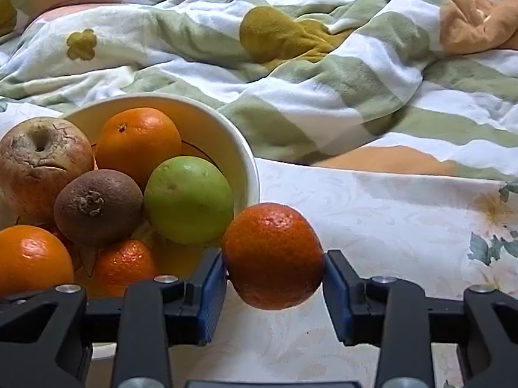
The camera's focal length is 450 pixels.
Operator: Relative to the kiwi, is the camera's pointing error a rightward one?
a: yes
b: no
Robot: a
Operator: To slide the kiwi toward the centre of the photo, which side of it should I push, left or right?
a: right
b: left
Robot: b
